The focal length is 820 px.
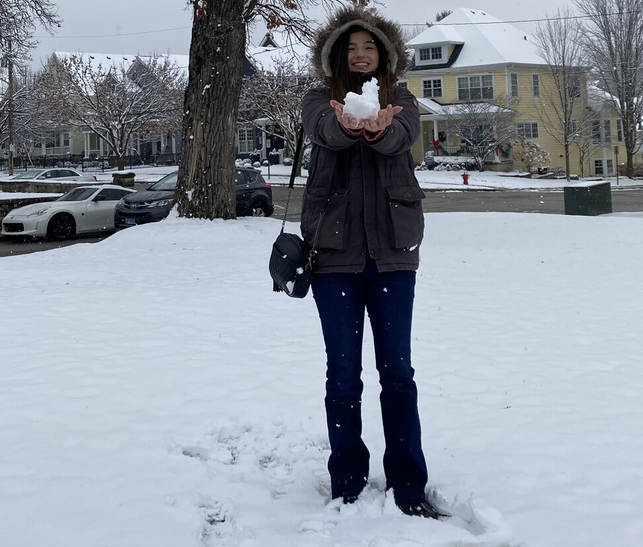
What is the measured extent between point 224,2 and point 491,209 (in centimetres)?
1248

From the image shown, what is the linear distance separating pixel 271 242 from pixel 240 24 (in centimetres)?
359

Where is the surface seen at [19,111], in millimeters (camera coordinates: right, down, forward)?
(-21656, -11634, 58323)

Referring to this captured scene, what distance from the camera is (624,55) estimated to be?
1784 inches

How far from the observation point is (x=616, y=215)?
61.6 feet

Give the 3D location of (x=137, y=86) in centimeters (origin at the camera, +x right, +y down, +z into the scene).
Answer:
(-1160, -1175, 5122)

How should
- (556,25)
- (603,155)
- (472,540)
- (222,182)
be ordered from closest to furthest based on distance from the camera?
(472,540) < (222,182) < (556,25) < (603,155)

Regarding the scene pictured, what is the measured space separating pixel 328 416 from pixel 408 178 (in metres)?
1.03

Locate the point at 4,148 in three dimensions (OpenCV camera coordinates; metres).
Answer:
(-26.04, -10.30, 66.90)

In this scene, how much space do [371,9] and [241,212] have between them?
1482 centimetres

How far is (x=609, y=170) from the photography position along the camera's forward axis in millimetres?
55146

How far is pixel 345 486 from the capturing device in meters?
3.37

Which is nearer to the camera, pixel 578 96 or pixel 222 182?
pixel 222 182

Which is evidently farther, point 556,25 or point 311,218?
point 556,25

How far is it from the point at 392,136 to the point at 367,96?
18 cm

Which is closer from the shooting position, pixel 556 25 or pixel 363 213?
pixel 363 213

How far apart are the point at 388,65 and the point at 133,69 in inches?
2073

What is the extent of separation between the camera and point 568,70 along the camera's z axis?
45.6 meters

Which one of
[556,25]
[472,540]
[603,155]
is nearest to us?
[472,540]

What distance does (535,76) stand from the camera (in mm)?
51099

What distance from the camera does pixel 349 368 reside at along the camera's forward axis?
3.32 metres

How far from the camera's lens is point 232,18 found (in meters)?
13.1

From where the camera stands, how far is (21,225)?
17245mm
